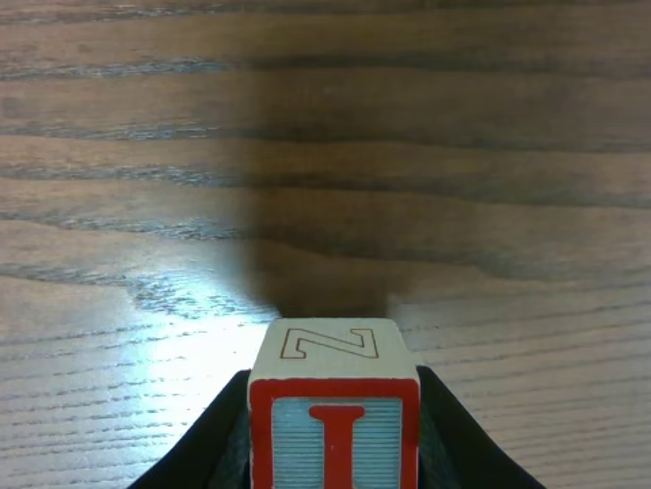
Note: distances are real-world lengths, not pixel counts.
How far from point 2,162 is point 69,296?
0.037m

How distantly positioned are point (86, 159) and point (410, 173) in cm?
8.0

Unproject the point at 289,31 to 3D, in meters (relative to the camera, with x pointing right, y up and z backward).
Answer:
(-0.008, 0.050, -0.102)

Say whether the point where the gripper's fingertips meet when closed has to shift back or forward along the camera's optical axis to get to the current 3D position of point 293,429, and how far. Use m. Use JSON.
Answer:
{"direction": "back", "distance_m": 0.021}

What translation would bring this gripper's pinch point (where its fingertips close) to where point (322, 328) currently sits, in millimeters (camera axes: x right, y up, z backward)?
(-1, 16, -2)

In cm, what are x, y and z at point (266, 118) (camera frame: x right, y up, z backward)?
(-1.4, 3.0, -10.7)

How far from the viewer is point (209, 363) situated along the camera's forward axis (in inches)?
4.78

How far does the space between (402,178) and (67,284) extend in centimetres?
9.1

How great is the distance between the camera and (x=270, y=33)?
102mm

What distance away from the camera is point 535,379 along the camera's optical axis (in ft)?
0.413

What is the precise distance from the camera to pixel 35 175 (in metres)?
0.108

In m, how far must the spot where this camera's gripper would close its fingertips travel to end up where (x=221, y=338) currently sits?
0.039

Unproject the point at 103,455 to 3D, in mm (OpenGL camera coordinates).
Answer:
(-64, -61, -127)

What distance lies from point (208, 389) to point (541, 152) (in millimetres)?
109

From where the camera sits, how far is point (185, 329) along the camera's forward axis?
119mm

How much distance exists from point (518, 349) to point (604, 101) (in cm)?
6.9

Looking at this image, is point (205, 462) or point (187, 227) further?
point (187, 227)

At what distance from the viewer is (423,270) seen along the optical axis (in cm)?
11.7

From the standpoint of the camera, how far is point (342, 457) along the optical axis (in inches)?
2.95

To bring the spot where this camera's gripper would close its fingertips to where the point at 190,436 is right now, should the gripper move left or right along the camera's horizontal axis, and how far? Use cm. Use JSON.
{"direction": "left", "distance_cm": 2.1}

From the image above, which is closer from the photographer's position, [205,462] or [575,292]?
[205,462]

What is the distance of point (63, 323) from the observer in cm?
11.7

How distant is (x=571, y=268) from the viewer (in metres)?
0.118

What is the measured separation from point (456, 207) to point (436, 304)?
0.027 metres

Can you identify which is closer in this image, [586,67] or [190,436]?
[190,436]
